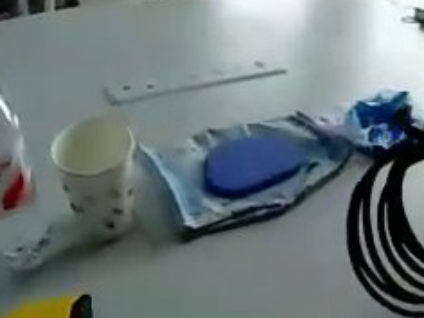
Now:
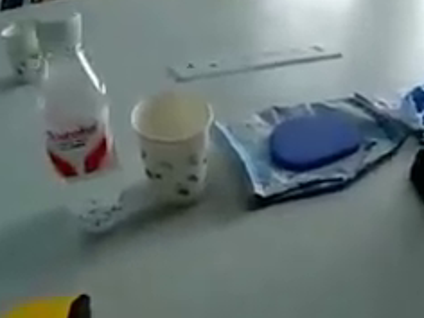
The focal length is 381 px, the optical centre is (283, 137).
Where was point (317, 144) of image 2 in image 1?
[253, 168]
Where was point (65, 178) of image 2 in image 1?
out of view
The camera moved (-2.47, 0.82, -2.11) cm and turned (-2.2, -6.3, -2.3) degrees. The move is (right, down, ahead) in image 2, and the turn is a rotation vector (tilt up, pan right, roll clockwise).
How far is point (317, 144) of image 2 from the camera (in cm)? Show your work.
In image 1: (253, 168)
Lens distortion: small
With the camera's turn undone = (253, 168) rotated by (2.2, 6.3, 2.3) degrees = (294, 153)
Parallax in x = 294 - 317 = -23 px
Pixels from centre = 294 - 283 = 11 px
Depth = (focal length * move right - pixels from centre * move ahead) / parallax = (381 * (-2.47) - 11 * (-2.11)) / (-23) = (-941.07 - (-23.21)) / (-23) = -917.86 / (-23) = 39.9 cm
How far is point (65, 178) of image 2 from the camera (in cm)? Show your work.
In image 1: out of view, so can't triangulate
Depth by eye: about 24.9 cm
